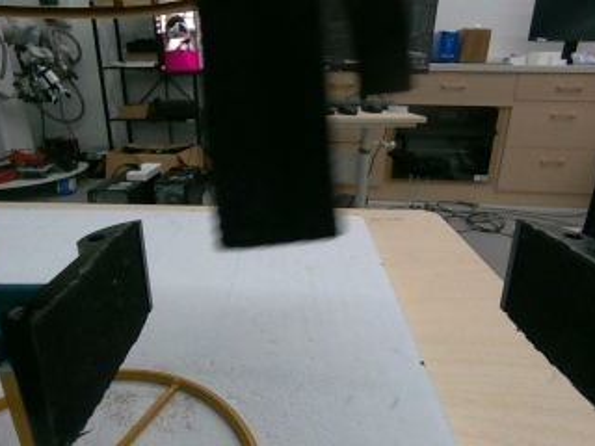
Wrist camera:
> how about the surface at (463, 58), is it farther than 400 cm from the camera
no
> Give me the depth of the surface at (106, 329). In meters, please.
0.074 m
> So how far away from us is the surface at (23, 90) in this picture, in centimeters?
254.8 cm
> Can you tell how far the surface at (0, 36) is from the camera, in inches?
91.1 in
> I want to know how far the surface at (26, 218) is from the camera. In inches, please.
17.4 in
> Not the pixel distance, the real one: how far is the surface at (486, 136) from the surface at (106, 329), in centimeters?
286.5 cm
